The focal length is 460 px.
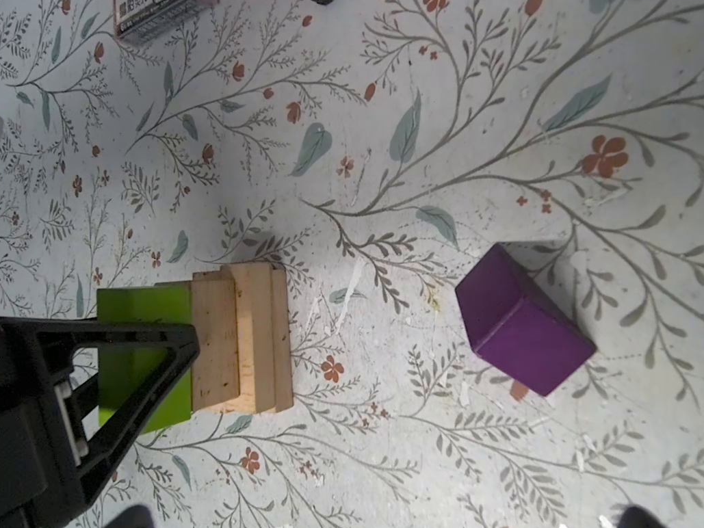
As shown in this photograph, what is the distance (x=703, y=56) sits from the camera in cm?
15.3

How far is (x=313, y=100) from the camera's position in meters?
0.259

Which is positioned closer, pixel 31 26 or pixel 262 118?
pixel 262 118

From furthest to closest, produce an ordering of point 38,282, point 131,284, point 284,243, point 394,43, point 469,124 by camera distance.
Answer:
1. point 38,282
2. point 131,284
3. point 284,243
4. point 394,43
5. point 469,124

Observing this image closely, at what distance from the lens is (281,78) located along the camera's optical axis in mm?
274

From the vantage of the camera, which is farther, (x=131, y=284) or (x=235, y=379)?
(x=131, y=284)

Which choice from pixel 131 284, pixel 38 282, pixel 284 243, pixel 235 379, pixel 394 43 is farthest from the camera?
pixel 38 282

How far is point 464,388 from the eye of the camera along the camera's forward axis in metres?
0.206

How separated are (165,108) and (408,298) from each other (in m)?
0.231

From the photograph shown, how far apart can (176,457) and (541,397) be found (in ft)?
0.859

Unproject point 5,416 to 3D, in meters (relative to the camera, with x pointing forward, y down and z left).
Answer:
(0.147, 0.043, 0.103)

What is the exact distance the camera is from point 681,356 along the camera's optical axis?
0.156 m

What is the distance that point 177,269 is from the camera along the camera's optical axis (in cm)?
33.3

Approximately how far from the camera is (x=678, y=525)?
0.157 meters

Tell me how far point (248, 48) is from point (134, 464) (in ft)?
0.977

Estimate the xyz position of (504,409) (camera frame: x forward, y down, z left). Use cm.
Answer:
(19.5, 5.9, -6.7)

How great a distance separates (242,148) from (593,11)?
0.203 metres

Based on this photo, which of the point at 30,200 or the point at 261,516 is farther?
the point at 30,200

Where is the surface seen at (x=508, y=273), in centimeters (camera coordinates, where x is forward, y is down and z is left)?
(17.6, 0.3, -6.2)

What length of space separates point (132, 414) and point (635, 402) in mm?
196

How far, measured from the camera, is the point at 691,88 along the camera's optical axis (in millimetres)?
155

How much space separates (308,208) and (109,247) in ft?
0.694

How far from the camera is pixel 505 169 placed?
0.195 meters
